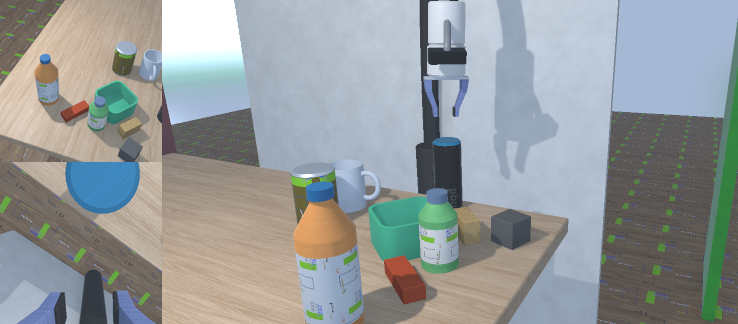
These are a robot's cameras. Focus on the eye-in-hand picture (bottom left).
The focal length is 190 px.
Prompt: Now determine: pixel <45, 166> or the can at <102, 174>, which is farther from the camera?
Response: pixel <45, 166>

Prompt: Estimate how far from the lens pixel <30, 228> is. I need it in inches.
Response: roughly 36.8 in

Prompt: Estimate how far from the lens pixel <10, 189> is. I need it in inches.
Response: roughly 35.6 in

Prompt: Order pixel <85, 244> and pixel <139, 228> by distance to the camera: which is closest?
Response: pixel <139, 228>

